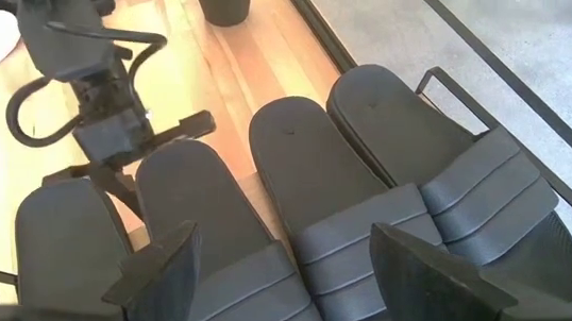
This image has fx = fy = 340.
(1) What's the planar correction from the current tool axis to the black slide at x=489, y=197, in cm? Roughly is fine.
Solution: right 15 centimetres; down 3 centimetres
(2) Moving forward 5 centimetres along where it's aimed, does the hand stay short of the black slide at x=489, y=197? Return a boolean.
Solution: true
